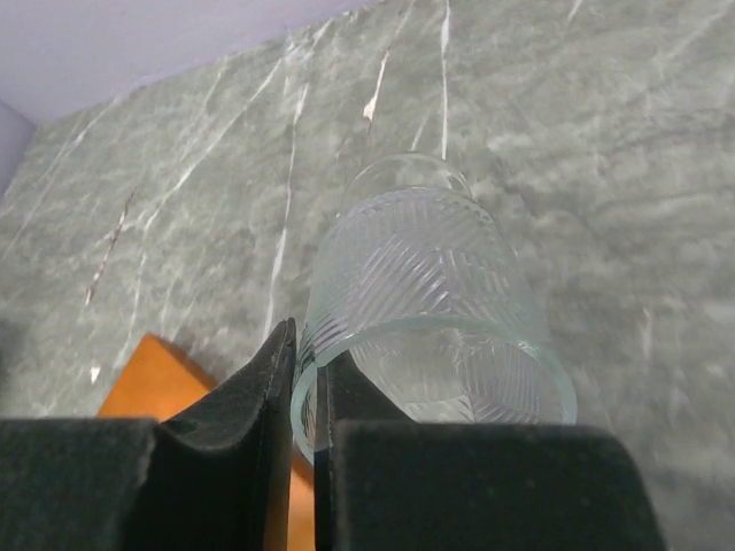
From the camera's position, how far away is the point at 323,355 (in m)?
0.115

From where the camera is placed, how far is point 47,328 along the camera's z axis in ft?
1.249

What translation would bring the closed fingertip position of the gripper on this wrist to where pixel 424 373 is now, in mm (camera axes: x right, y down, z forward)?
(36, 15, 21)

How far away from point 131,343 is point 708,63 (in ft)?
1.105

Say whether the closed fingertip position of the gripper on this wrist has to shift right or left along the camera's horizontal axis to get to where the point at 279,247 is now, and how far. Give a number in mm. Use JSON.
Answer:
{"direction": "left", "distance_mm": 33}

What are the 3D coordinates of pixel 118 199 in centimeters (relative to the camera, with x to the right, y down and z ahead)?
(-20.9, -6.4, 40.3)

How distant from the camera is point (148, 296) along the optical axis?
1.078 ft

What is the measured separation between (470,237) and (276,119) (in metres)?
0.233

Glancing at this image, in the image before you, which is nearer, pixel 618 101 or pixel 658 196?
pixel 658 196

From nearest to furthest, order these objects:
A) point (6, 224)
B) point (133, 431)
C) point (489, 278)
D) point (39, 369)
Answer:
point (133, 431)
point (489, 278)
point (39, 369)
point (6, 224)

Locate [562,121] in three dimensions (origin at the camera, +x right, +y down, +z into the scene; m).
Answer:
(0.085, -0.068, 0.225)

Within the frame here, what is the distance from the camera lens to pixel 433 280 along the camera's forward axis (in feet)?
0.404

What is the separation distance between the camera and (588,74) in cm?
22.8

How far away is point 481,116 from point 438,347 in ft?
0.430

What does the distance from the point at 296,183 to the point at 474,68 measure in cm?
11.7

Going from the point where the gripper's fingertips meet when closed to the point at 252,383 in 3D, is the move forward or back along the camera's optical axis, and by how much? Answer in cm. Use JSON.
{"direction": "back", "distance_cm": 5.3}

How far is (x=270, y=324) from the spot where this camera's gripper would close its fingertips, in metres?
0.121

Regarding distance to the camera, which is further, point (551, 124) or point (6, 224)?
point (6, 224)

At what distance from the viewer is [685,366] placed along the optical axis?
16.8 cm

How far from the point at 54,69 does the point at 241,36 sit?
9.54 inches

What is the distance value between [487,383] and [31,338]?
389 mm

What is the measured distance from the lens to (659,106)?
8.12 inches

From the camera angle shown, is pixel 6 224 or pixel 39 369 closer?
pixel 39 369

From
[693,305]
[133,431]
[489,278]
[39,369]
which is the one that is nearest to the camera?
[133,431]

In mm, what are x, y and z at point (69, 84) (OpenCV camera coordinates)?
(-316, -203, 500)

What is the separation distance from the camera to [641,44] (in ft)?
0.724

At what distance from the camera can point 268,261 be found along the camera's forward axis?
0.931 ft
